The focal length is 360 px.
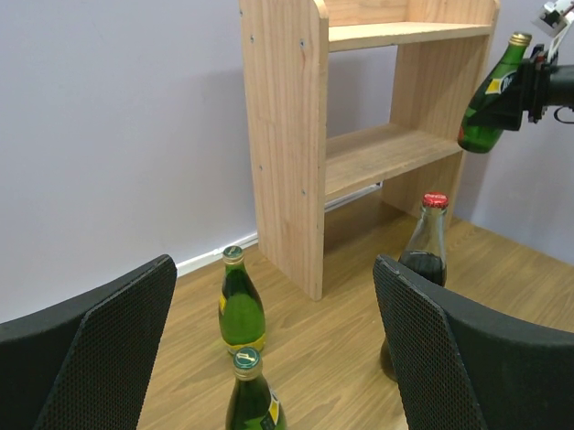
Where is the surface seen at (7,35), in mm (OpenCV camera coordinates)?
(-361, -233, 462)

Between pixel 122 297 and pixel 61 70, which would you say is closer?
pixel 122 297

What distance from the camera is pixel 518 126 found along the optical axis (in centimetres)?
53.6

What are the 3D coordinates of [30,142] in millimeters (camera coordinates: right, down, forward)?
(-374, -106, 519)

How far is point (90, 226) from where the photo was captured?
2.020 feet

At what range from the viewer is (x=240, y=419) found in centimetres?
34.6

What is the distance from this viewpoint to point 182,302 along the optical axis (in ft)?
2.16

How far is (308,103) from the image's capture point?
489mm

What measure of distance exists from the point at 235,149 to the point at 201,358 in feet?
1.32

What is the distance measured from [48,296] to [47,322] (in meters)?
0.66

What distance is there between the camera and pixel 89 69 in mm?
530

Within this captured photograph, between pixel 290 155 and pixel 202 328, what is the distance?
0.33 metres

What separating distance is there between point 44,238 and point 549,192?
38.19 inches

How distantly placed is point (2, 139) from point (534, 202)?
987 millimetres

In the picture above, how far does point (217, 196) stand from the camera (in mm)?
751

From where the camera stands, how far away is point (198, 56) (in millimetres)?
620

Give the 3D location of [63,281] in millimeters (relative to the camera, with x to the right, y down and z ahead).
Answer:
(-393, 117, 624)

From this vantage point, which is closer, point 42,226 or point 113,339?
point 113,339

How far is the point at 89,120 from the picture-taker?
55.4 centimetres

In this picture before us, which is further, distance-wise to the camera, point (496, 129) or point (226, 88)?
point (226, 88)

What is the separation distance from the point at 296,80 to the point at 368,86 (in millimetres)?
447

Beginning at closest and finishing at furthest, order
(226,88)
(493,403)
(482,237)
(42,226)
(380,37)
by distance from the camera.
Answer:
1. (493,403)
2. (380,37)
3. (42,226)
4. (226,88)
5. (482,237)

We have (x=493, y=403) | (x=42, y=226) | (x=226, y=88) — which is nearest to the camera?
(x=493, y=403)
